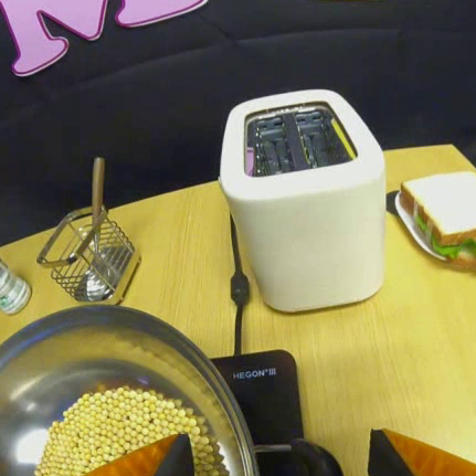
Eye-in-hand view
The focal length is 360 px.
Query: What distance is the cooktop from the camera at? Answer in a sentence.
Result: That's 0.244 meters.
Query: What would you say the width of the toaster is? Tell me briefly.
Result: Looks like 0.109 meters.
Query: What's the depth of the toaster in this frame? Tell me briefly.
Result: About 0.228 meters.
